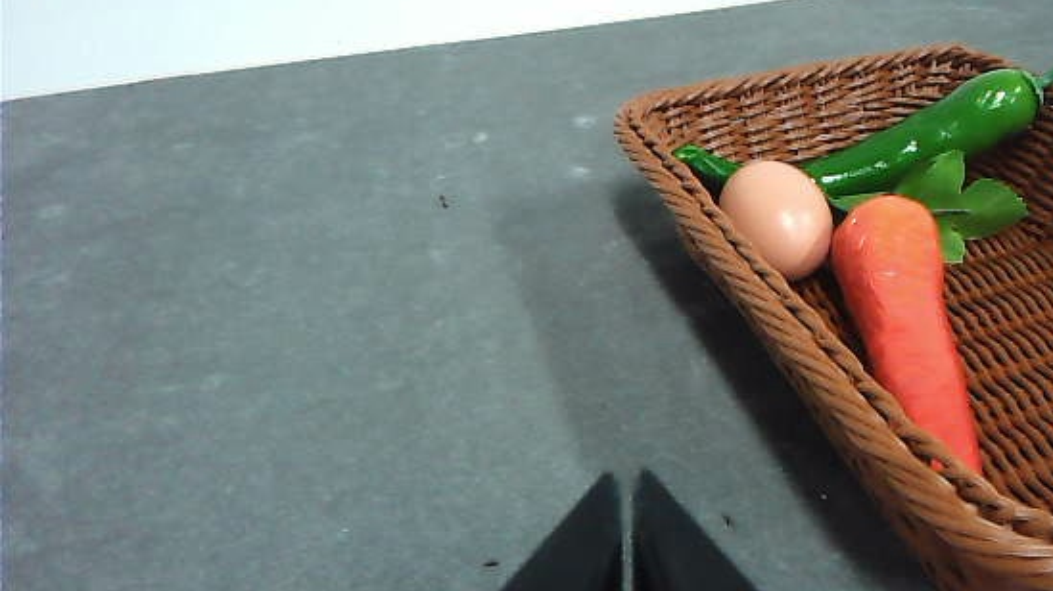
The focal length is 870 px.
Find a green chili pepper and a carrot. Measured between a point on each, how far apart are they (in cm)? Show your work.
Green chili pepper: at (994, 104), depth ≈ 38.4 cm
Carrot: at (889, 246), depth ≈ 31.2 cm
Difference across the image ≈ 9.4 cm
Depth difference = 38.4 − 31.2 = 7.2 cm
Straight-line distance = √(difference across the image² + depth difference²) = √(9.4² + 7.2²) = 11.8 cm
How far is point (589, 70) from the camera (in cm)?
64.0
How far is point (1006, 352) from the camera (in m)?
0.316
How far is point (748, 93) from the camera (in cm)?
42.3
